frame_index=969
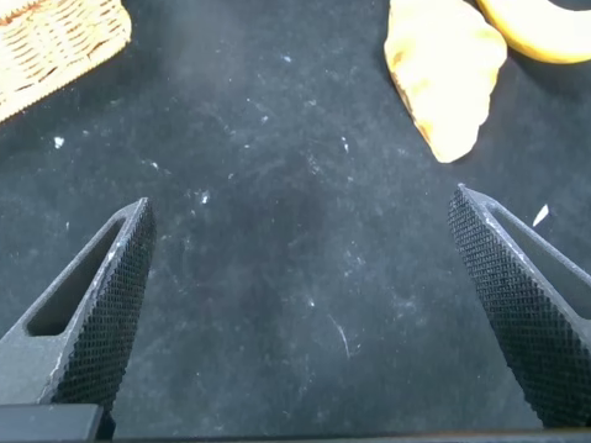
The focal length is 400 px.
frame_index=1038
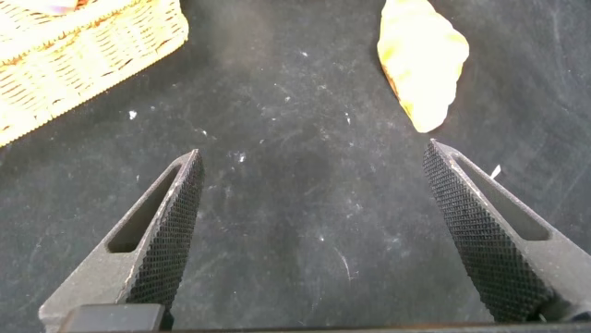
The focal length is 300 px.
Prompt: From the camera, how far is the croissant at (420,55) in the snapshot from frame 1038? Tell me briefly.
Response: I'd estimate 26.0 centimetres.

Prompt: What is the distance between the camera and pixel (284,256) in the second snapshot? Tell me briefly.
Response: Pixel (284,256) in the second snapshot sits about 21.7 centimetres away.

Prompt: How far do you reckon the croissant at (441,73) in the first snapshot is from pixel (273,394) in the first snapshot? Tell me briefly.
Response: Roughly 22.4 centimetres in a straight line.

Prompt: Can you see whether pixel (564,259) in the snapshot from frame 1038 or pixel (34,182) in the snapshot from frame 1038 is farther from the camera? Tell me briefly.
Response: Pixel (34,182) in the snapshot from frame 1038 lies farther out.

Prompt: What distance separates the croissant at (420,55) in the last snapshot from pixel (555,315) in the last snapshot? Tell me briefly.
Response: I'd say 24.1 centimetres.

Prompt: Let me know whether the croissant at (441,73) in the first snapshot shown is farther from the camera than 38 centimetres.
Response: no

